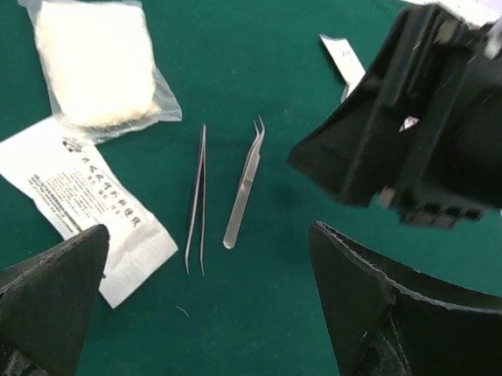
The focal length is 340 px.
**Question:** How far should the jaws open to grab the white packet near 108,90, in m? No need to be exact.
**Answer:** Roughly 0.09m.

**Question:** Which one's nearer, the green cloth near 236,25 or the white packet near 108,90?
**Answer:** The white packet.

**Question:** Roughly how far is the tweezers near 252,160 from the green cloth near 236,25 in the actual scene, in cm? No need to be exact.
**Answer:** Roughly 15cm.

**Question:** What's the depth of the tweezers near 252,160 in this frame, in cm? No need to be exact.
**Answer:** Roughly 29cm.

